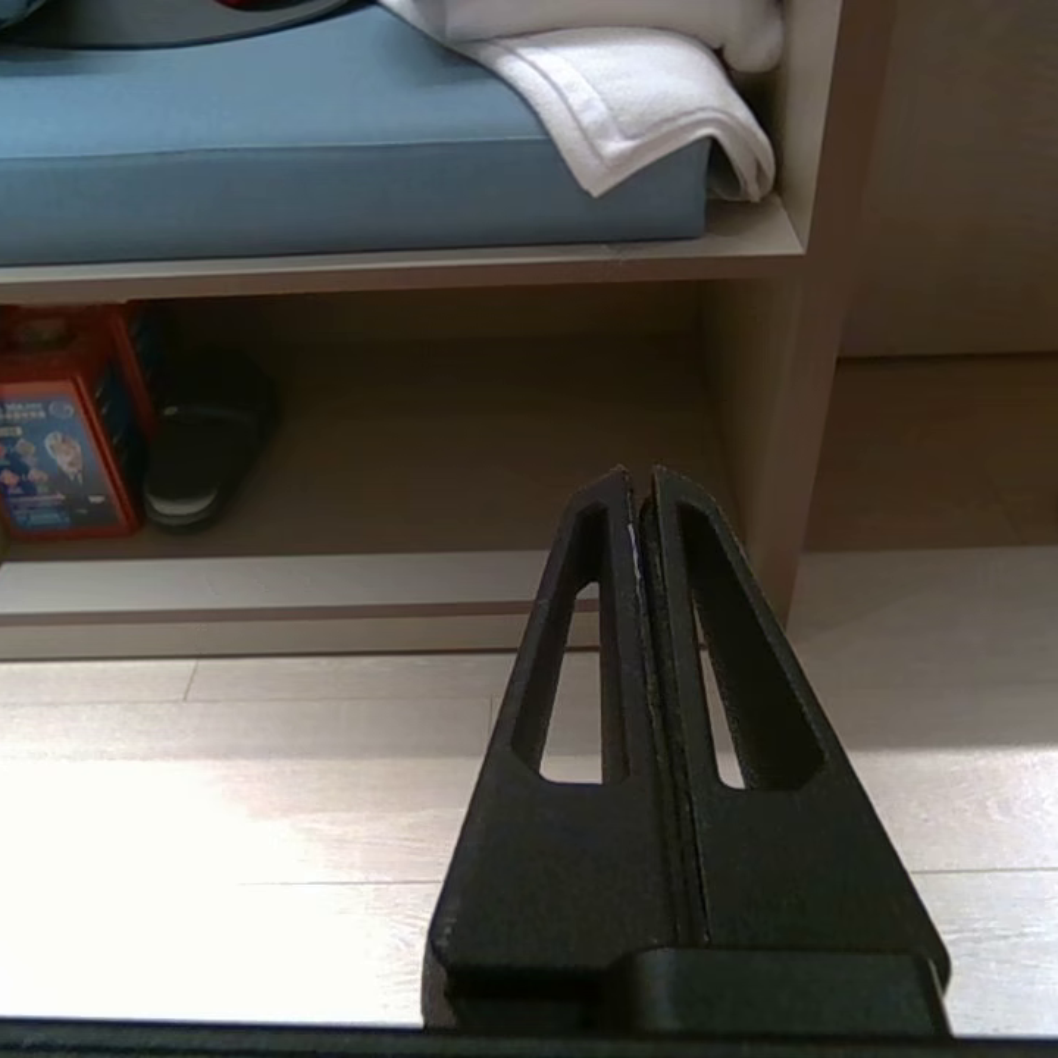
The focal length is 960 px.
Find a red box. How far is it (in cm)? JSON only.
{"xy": [38, 401], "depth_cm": 91.9}
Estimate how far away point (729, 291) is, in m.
1.02
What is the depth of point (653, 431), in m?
1.13
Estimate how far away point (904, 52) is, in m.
1.07
